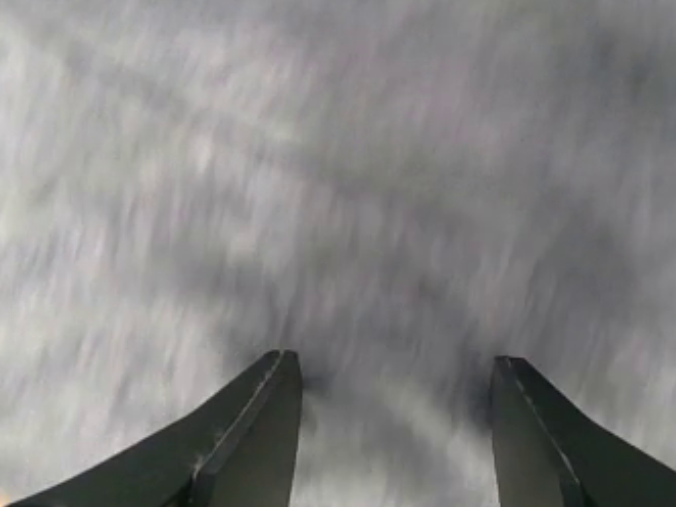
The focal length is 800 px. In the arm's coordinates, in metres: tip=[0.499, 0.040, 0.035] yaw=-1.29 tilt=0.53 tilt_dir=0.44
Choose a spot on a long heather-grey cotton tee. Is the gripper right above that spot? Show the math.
Long heather-grey cotton tee: at (640, 88)
Going straight down, the gripper lands at: (392, 361)
Gap right in the image ≈ 0.041 m
Gap up in the image ≈ 0.052 m
Image right, in the arm's axes = (cos(yaw), sin(yaw)) = (cos(-1.29), sin(-1.29)) = (0.277, -0.961)
Image up, in the arm's axes = (-sin(yaw), cos(yaw)) = (0.961, 0.277)
Move = gap right × image right + gap up × image up = 0.041 × (0.277, -0.961) + 0.052 × (0.961, 0.277) = (0.061, -0.025) m
Target = tip + move = (0.499, 0.040) + (0.061, -0.025) = (0.560, 0.015) m
Length of the move = √(0.061² + (-0.025)²) = 0.066 m
Lined up (within 0.02 m)? 0.066 ≥ 0.02, so no
